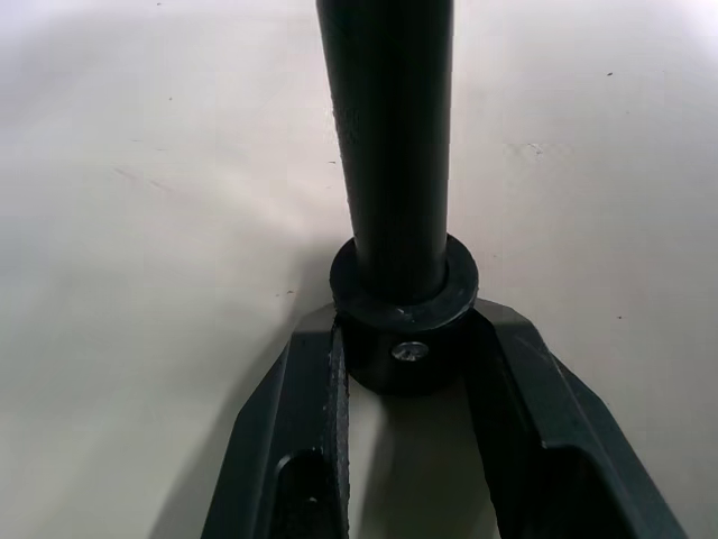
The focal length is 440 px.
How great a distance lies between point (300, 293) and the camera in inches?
4.44

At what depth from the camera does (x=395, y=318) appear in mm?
76

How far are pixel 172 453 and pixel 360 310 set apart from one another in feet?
0.165

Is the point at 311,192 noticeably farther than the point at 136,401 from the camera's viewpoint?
Yes

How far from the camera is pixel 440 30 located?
0.055 m

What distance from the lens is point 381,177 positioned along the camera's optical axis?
0.063 m

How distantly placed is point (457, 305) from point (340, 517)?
0.038 m

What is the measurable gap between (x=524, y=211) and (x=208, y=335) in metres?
0.095

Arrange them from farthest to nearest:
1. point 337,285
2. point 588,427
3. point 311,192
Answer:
point 311,192
point 337,285
point 588,427

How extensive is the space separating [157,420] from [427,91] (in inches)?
3.32

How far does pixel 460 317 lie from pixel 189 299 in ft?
0.234

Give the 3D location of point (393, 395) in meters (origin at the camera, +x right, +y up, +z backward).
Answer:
(0.007, -0.027, -0.094)

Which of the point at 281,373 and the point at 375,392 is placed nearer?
the point at 281,373

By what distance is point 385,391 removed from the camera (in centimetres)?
9.2

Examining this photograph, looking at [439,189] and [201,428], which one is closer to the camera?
[439,189]

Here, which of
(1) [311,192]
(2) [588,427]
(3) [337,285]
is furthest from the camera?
(1) [311,192]

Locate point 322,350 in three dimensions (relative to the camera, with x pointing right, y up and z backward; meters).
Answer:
(-0.006, -0.013, -0.072)

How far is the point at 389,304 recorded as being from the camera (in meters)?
0.078

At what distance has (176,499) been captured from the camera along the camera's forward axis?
0.278ft

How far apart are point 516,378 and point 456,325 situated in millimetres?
15

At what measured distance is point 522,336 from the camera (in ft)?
0.238

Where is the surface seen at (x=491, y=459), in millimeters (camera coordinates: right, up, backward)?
(22, -32, -73)

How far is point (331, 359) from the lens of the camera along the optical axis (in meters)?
0.071
